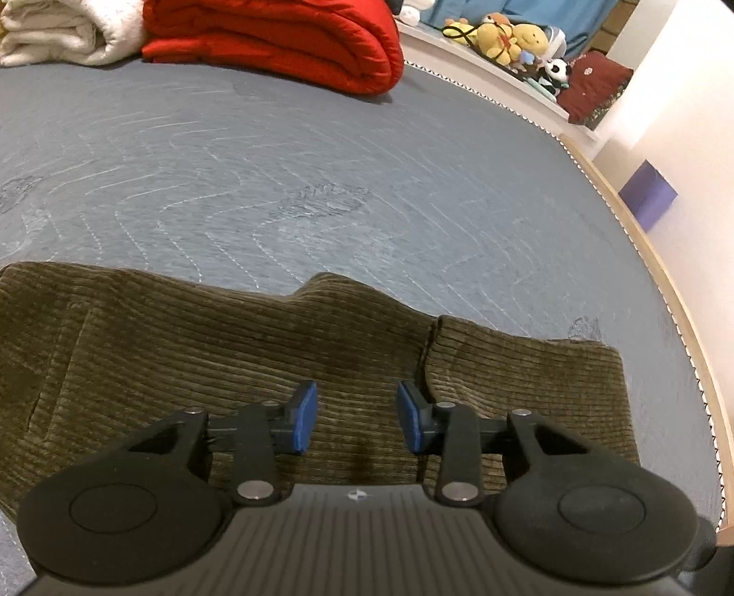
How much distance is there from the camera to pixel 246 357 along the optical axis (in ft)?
0.758

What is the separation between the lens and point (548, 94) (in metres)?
1.125

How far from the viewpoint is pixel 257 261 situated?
312mm

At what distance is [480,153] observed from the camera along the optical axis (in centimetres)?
68.5

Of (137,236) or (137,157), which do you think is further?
(137,157)

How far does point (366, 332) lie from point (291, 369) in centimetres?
6.4

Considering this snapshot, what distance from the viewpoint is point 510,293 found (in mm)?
422

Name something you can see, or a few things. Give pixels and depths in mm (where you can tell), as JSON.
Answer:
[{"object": "olive corduroy pants", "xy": [229, 357], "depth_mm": 227}, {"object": "folded red blanket", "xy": [275, 39], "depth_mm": 529}, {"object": "rolled white blanket", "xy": [57, 29]}, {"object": "bed", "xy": [322, 179], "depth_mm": 426}]

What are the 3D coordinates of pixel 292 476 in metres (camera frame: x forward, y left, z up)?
(0.195, 0.047, -0.113)

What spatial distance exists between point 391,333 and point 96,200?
338mm

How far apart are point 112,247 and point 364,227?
273 mm

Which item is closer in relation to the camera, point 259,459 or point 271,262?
point 259,459

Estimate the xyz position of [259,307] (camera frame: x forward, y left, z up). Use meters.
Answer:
(0.247, 0.079, -0.007)

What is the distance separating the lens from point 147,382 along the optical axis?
192 millimetres

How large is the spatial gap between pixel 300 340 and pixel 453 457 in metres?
0.185

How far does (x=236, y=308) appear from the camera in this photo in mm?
245

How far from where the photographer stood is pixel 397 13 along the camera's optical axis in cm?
63.9

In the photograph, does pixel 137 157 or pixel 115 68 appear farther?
pixel 115 68
